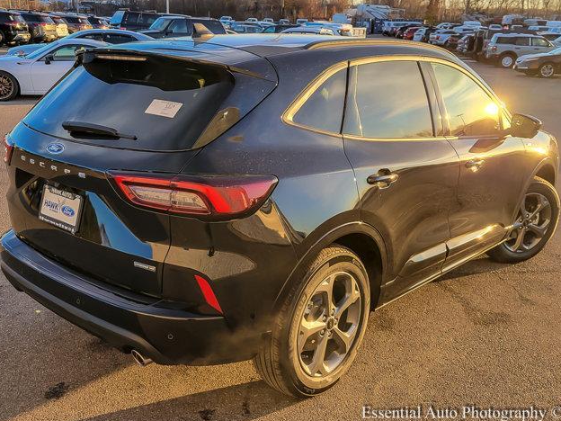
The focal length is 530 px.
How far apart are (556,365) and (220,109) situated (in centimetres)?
254

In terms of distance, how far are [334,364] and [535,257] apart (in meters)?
2.84

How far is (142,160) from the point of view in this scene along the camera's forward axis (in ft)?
7.55

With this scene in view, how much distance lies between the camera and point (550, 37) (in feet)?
114

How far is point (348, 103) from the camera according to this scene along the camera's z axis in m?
2.86

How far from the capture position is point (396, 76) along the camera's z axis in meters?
3.21

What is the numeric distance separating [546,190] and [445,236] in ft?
5.40

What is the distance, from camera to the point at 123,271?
2381 mm

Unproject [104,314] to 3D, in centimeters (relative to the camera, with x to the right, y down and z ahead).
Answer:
(-79, 46, 239)

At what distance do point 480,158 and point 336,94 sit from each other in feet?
4.45

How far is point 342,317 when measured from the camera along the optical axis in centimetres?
304

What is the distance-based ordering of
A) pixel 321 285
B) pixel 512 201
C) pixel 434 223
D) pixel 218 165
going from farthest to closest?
pixel 512 201 → pixel 434 223 → pixel 321 285 → pixel 218 165

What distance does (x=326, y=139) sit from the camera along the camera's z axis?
267 centimetres

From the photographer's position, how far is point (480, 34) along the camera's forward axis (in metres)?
32.6

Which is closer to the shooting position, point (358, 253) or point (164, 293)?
point (164, 293)

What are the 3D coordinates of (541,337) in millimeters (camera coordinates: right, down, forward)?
(1736, 846, 3554)

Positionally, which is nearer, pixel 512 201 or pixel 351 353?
pixel 351 353

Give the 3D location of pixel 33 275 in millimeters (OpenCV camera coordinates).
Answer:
(-1253, 331, 2704)

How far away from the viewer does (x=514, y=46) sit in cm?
2820

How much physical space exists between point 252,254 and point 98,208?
729mm

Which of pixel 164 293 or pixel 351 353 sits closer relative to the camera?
pixel 164 293

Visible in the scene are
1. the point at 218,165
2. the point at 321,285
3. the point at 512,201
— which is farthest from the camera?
the point at 512,201

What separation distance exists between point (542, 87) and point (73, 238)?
21690 millimetres
